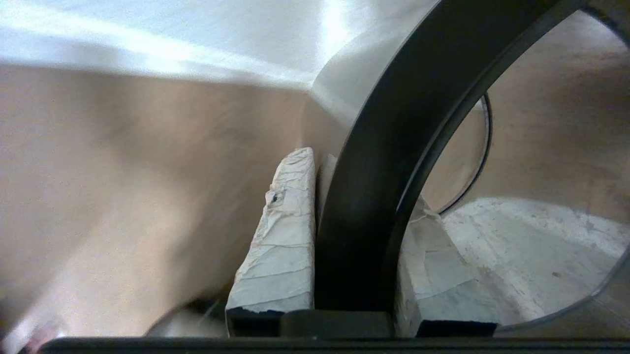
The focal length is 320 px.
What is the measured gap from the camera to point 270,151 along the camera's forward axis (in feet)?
2.451

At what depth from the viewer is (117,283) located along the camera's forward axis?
3.366 feet

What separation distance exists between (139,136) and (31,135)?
474 mm

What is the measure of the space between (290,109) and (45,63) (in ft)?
2.691

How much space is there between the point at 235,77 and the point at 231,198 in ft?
0.971

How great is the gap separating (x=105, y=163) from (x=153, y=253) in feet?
0.999

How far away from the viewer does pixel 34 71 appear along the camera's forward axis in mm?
975

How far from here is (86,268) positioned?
1061 mm

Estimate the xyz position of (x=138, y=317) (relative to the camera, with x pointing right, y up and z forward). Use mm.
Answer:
(-587, -460, 1048)

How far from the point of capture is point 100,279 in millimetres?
1053

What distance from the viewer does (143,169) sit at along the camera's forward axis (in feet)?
2.931

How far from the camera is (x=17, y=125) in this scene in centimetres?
105.5

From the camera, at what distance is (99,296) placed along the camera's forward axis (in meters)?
1.063

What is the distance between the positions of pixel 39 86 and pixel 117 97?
32.5cm

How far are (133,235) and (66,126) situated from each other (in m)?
0.398

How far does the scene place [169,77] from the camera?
810 mm

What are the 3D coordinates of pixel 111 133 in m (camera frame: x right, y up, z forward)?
(-0.586, 0.132, 0.910)

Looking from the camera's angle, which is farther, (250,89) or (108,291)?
(108,291)

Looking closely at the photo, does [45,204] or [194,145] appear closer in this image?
[194,145]

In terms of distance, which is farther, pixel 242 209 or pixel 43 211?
pixel 43 211

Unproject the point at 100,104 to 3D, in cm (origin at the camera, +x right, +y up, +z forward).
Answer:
(-61.6, 21.3, 90.5)
